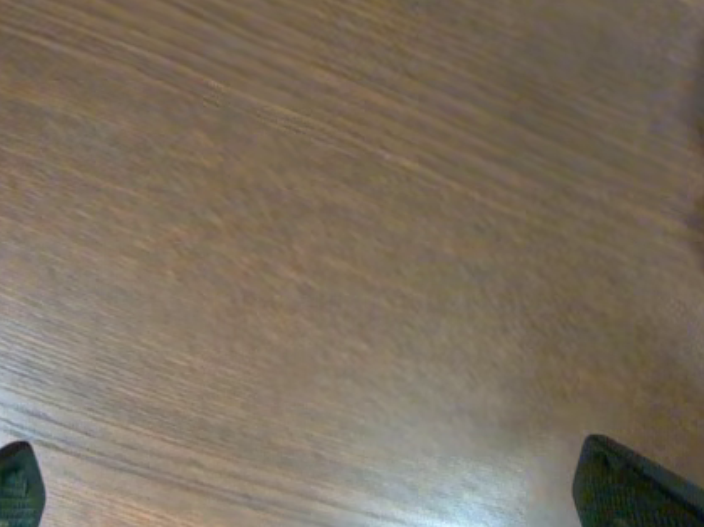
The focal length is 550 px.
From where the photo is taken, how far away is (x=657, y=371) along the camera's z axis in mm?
251

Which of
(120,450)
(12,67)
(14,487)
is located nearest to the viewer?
(14,487)

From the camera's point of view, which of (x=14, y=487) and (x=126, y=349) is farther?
(x=126, y=349)

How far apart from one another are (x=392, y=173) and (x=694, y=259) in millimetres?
138

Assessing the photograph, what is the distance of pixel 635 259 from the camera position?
244mm

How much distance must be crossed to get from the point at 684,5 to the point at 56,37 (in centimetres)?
25.4

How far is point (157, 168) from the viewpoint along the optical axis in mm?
219

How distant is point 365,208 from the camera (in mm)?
229

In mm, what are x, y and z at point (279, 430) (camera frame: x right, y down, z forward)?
(-32, 74, 237)

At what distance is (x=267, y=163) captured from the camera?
0.223 meters

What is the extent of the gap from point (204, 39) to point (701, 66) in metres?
0.204

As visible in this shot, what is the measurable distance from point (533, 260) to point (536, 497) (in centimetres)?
10.9

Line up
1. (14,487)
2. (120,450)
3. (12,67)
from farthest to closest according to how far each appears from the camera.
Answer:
1. (120,450)
2. (12,67)
3. (14,487)

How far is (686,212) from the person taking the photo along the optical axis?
243mm

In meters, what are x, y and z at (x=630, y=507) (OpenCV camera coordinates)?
(0.041, 0.036, 0.082)

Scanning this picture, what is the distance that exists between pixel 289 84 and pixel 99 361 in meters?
0.141

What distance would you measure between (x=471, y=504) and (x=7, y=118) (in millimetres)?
260

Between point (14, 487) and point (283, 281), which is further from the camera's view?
point (283, 281)

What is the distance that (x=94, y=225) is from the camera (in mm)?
219

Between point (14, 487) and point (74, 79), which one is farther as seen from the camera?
point (74, 79)

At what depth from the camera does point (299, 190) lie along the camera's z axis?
0.226 meters

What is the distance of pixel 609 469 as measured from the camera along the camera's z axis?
8.8 cm

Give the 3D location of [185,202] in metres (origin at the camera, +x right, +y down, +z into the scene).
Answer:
(-0.069, -0.025, 0.222)
